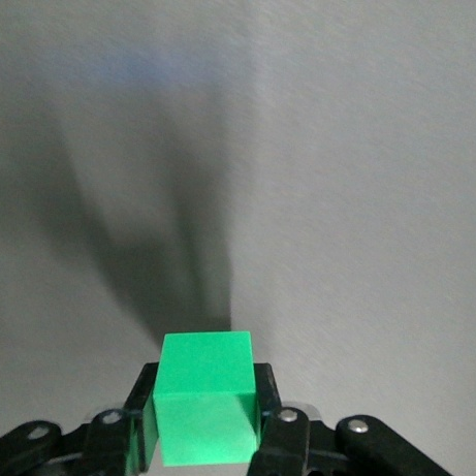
Does this frame include the green cube? Format: JSON
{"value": true}
